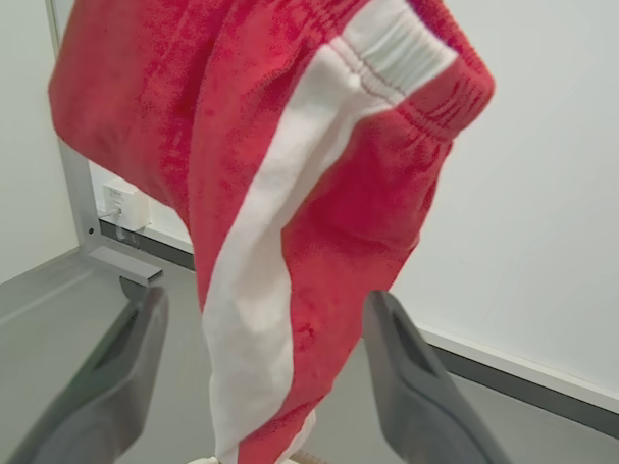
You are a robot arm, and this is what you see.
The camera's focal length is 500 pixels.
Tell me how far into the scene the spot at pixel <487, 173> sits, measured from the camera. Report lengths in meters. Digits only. 0.669
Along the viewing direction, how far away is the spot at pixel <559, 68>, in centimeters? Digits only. 58.8
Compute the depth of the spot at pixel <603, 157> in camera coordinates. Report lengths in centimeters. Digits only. 59.7
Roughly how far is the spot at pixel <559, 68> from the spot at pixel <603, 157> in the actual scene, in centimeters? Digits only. 11.3
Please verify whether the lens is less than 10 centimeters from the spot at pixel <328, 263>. No.
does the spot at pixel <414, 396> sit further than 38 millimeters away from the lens Yes.
